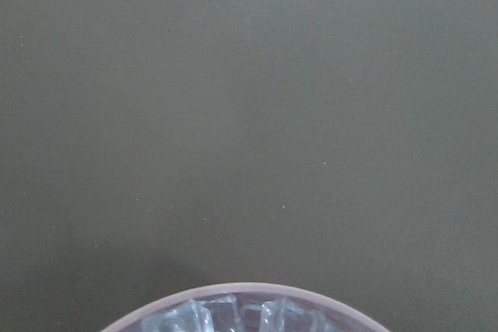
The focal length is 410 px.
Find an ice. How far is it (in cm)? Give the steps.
Pixel: (190, 316)
Edges: (148, 315), (210, 315)
Size in the image = 210 − 148 = 62 px
Physical size ≈ 2.8 cm
Depth = focal length × physical size / size in the image = 410 × 2.8 / 62 = 18.5 cm
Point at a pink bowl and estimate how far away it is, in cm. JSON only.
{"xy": [348, 318], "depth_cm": 19.3}
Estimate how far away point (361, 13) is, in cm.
31.8
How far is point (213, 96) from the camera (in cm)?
29.1
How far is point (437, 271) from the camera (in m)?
0.269
